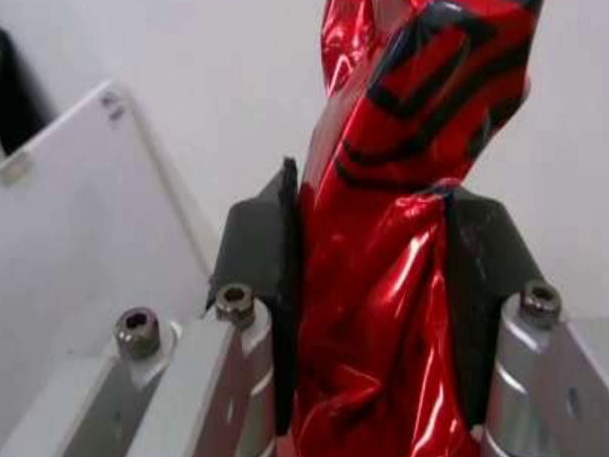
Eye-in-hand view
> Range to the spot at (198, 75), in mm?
approximately 616 millimetres
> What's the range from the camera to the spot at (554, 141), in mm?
approximately 349 millimetres
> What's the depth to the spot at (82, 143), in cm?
approximately 74.0 centimetres
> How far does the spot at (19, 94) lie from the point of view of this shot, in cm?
approximately 105.3 centimetres
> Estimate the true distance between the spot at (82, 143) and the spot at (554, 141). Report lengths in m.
approximately 0.648 metres
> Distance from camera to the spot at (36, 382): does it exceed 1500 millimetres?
no
